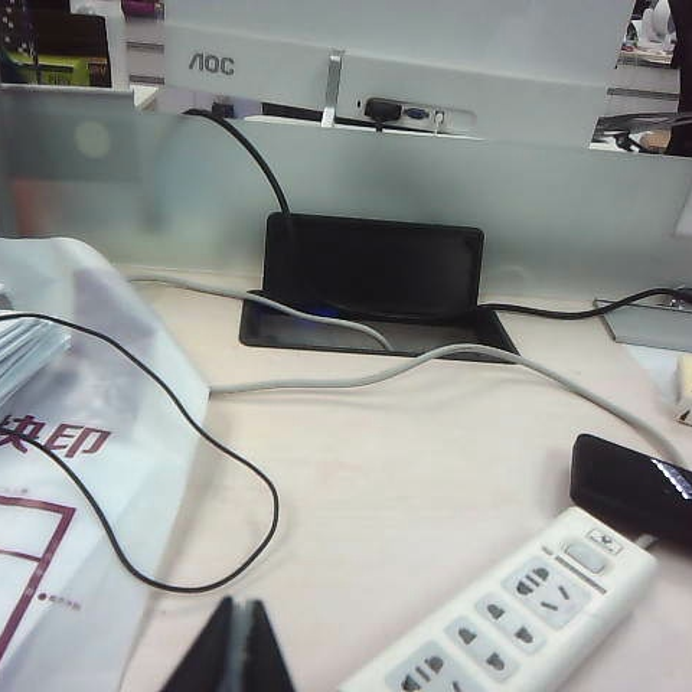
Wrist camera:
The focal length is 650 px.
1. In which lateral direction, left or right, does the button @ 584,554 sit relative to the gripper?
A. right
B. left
A.
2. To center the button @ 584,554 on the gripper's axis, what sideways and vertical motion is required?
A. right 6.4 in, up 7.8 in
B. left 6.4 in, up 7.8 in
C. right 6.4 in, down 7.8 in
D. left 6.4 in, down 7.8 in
C.
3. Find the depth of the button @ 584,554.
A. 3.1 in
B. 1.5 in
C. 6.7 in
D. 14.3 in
D.
